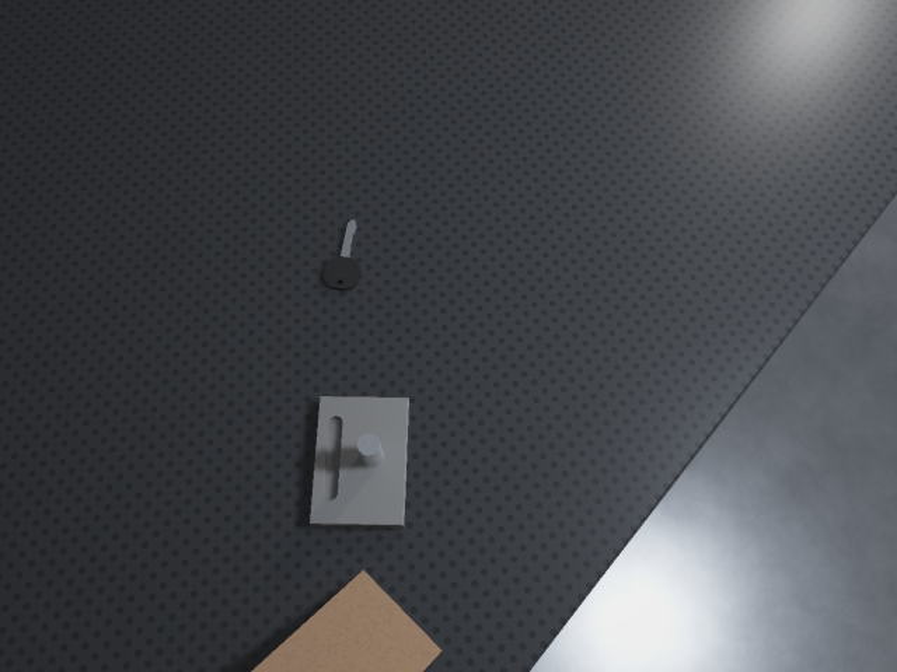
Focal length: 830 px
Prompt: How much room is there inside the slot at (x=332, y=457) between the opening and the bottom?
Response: 0.4 cm

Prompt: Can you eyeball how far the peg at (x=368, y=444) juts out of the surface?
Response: 2.8 cm

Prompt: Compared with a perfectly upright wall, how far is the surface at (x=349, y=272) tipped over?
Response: 89 degrees

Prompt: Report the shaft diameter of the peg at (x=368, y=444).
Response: 1.3 cm

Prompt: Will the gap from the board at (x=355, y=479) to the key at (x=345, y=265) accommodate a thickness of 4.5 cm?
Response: Yes

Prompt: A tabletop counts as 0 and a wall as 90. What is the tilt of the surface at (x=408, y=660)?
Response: 23 degrees

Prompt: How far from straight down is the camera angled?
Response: 23 degrees

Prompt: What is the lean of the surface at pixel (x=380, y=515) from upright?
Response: 90 degrees

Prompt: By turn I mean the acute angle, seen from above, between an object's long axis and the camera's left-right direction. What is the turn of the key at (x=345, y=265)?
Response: 82 degrees

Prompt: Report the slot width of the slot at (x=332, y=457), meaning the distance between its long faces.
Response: 0.9 cm

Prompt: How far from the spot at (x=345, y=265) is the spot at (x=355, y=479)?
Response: 14.7 cm

